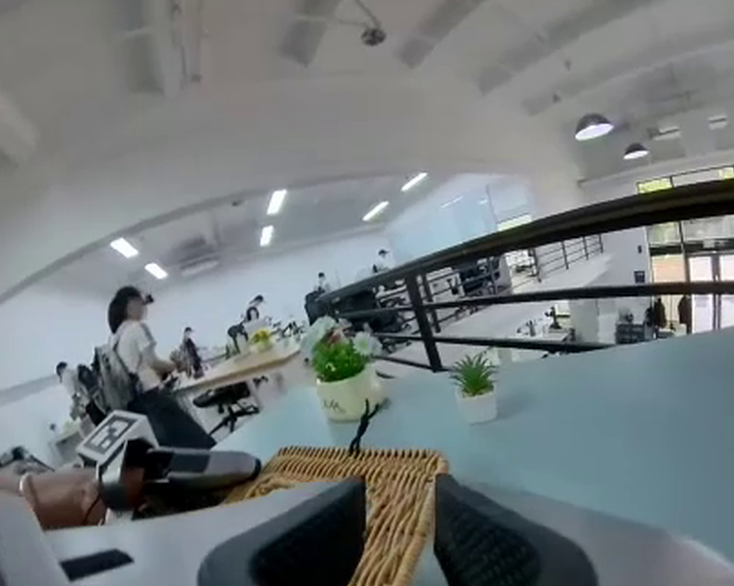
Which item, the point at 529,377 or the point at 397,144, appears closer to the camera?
the point at 529,377

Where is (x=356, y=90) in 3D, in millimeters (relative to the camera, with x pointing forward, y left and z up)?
(2987, 181, 2397)

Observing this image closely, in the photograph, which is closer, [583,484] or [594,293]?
[583,484]

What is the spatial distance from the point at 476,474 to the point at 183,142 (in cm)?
305.3

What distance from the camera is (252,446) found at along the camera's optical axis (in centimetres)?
48.3

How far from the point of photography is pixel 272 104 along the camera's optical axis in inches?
100.51

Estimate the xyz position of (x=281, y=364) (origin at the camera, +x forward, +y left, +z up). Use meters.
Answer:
(1.520, 0.496, -0.399)

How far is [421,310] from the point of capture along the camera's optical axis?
1.411 meters

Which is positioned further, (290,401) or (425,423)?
(290,401)

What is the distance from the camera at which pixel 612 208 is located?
1.680ft

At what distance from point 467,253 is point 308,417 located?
79.5 centimetres

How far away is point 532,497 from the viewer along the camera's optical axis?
17.4 cm

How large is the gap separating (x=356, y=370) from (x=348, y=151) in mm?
2911

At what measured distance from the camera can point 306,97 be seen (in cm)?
271.9

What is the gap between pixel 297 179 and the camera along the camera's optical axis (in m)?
2.613

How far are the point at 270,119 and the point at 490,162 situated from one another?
3.084 meters

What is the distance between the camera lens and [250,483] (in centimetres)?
18.7

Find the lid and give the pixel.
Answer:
(372, 559)
